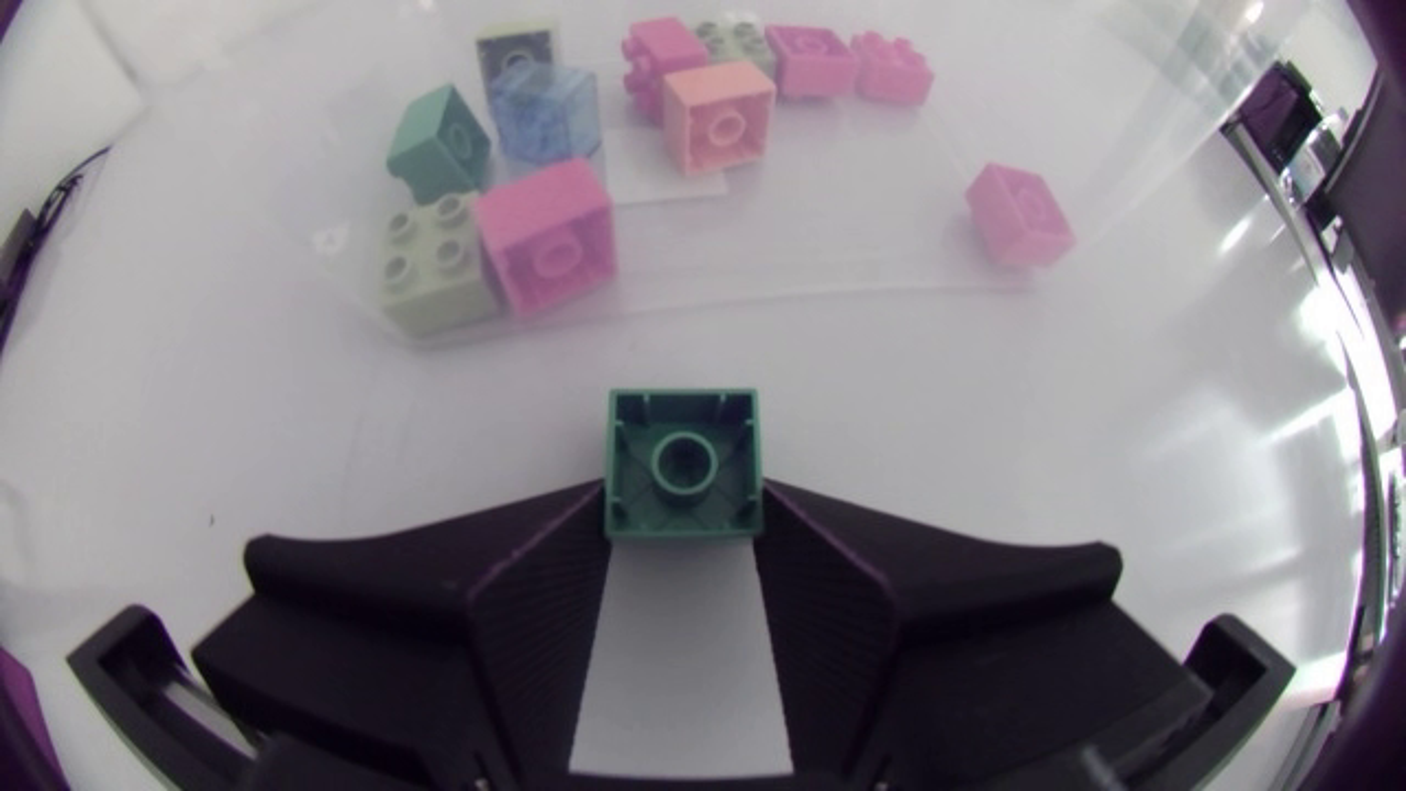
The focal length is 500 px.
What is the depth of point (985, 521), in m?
0.113
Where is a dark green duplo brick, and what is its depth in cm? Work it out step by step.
Pixel: (682, 440)
Opposite edges: (683, 392), (683, 537)
Size in pixels = 537 - 392 = 145 px
Real size ~ 3.0 cm
Depth = focal length * real size / size in pixels = 500 * 3.0 / 145 = 10.3 cm
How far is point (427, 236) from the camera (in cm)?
12.2
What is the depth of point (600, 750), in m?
0.087
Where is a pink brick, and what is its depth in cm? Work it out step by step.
Pixel: (543, 216)
Opposite edges: (491, 260), (612, 212)
Size in pixels = sqrt((612 - 491)**2 + (260 - 212)**2) = 130 px
Real size ~ 3.1 cm
Depth = focal length * real size / size in pixels = 500 * 3.1 / 130 = 11.9 cm
